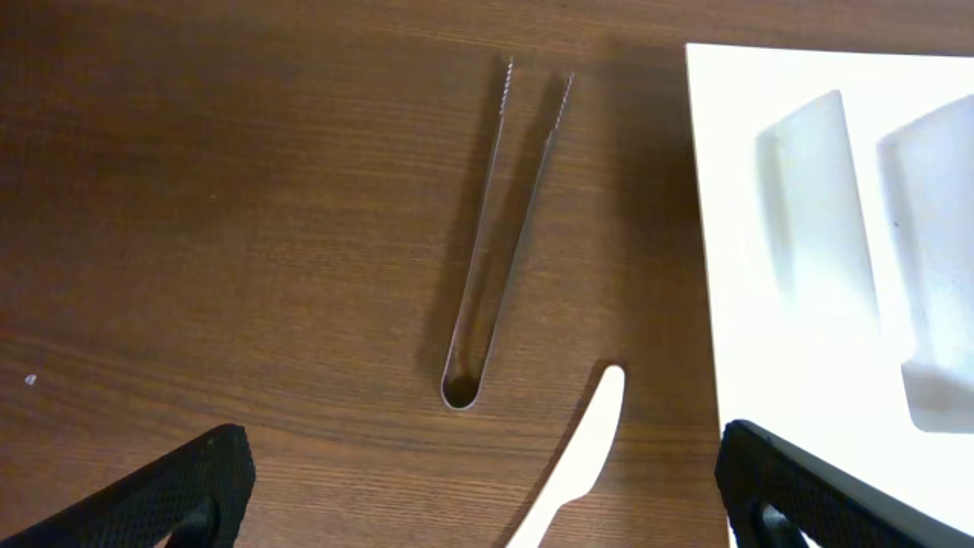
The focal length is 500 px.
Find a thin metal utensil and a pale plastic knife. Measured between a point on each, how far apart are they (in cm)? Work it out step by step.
Thin metal utensil: pixel (461, 372), depth ≈ 28.8 cm
Pale plastic knife: pixel (569, 484), depth ≈ 27.2 cm
Gap in the image plane ≈ 8.5 cm
Depth gap = 28.8 − 27.2 = 1.6 cm
Distance = √(gap in the image plane² + depth gap²) = √(8.5² + 1.6²) = 8.6 cm
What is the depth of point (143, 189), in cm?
30.9
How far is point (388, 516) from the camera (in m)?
0.266
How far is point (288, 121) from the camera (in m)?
0.325
